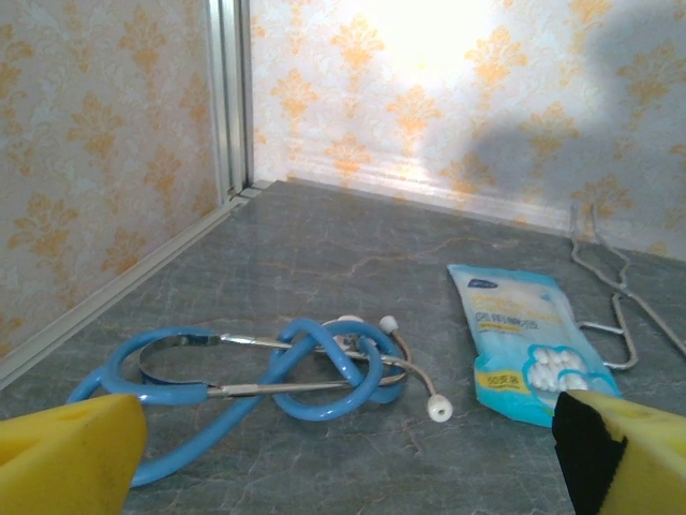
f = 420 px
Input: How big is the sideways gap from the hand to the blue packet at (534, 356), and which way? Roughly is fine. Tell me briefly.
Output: Maybe 5 inches right.
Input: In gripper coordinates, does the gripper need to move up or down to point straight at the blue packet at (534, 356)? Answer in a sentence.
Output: It's down.
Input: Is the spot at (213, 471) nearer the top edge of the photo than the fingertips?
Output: No.
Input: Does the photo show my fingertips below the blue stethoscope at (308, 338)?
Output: Yes.
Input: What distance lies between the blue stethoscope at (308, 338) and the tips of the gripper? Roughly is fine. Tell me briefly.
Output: About 6 inches from the blue stethoscope at (308, 338).
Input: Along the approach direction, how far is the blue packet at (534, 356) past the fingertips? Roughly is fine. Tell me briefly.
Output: Approx. 6 inches.
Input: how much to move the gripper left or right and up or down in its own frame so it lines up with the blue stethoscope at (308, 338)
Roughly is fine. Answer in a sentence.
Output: It's 1 inch left and 3 inches down.
